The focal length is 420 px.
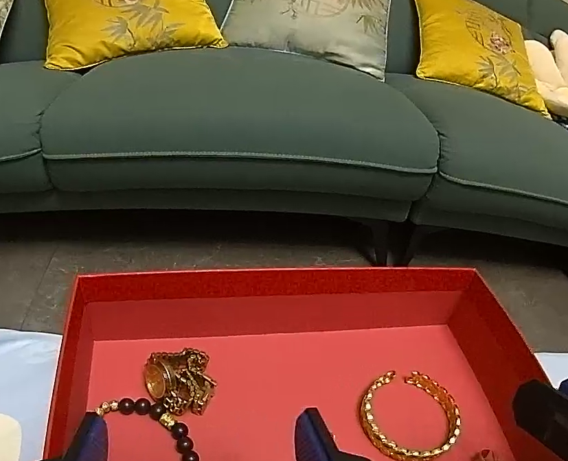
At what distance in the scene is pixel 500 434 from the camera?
0.208 m

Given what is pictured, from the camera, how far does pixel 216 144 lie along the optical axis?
0.668 metres

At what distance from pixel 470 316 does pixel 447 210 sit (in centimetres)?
63.7

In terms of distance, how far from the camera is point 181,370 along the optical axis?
0.199 m

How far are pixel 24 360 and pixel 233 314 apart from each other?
0.123 metres

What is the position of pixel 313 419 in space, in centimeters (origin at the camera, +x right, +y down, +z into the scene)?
(0.9, 4.9, 10.4)

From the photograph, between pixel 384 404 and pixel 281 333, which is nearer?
pixel 384 404

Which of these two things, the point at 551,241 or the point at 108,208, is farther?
the point at 551,241

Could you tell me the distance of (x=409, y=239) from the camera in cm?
93.6

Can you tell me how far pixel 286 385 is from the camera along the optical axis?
0.711ft

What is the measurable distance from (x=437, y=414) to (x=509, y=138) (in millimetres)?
780

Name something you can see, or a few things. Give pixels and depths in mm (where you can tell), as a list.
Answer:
- red tray [270,285]: 224 mm
- teal sofa [235,130]: 672 mm
- gold bangle [411,427]

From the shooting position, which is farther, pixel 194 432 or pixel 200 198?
pixel 200 198

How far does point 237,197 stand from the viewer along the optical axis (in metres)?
0.751

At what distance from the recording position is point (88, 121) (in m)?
0.636

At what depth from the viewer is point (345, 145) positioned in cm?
71.0

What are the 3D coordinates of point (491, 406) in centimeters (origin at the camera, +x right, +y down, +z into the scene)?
(13.2, 9.8, 22.3)

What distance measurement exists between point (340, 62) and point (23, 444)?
3.365 feet
